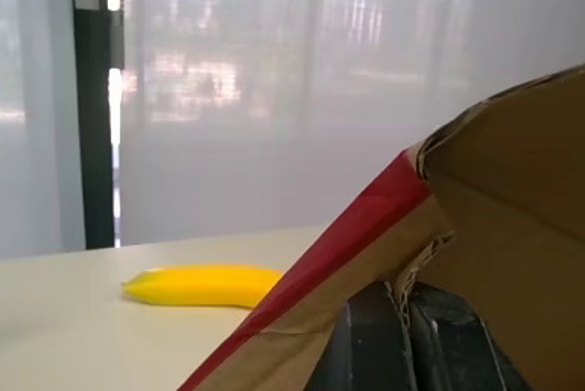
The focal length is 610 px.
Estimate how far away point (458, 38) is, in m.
0.96
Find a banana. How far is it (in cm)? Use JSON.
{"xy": [242, 286], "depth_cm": 53.9}
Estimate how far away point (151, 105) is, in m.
0.80
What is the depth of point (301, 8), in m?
0.84
